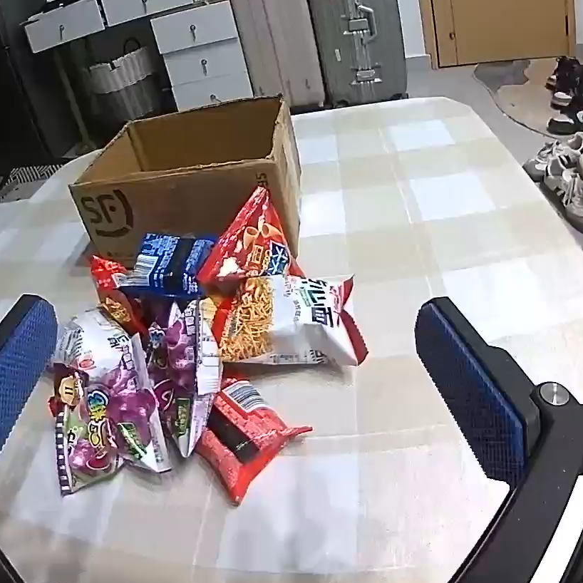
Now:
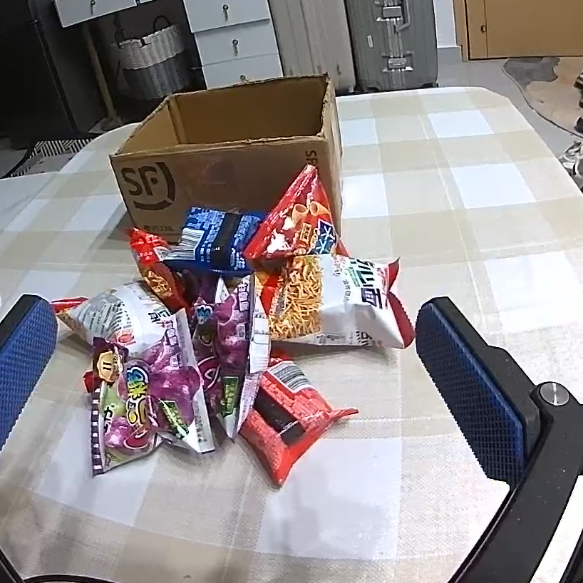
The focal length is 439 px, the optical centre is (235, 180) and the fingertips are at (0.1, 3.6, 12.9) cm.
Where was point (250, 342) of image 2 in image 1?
[198, 365]
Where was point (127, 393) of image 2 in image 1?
[88, 416]
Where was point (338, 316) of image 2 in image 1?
[289, 336]
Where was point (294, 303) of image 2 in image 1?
[246, 325]
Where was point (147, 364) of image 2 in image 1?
[107, 388]
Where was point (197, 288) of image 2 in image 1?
[155, 312]
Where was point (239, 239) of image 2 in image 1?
[191, 263]
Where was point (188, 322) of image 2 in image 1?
[142, 346]
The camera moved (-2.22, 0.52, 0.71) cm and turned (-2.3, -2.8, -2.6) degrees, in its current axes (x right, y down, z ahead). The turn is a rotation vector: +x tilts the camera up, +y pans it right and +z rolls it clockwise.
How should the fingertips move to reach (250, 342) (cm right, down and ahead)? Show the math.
Same point in image 1: (198, 365)
Lens distortion: too large to triangulate
Estimated depth ≈ 23.1 cm
Right of the camera ≈ 0.8 cm
Down from the camera ≈ 8.9 cm
Offset = (right, down, depth) - fingertips = (0.8, 8.9, 23.1) - (0.1, 3.6, 12.9) = (0.7, 5.3, 10.2) cm
Between the fingers? no
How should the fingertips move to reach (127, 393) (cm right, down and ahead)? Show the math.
Same point in image 1: (88, 416)
Lens distortion: too large to triangulate
Estimated depth ≈ 24.9 cm
Right of the camera ≈ -6.9 cm
Down from the camera ≈ 13.5 cm
Offset = (right, down, depth) - fingertips = (-6.9, 13.5, 24.9) - (0.1, 3.6, 12.9) = (-7.0, 9.9, 12.0) cm
Between the fingers? no
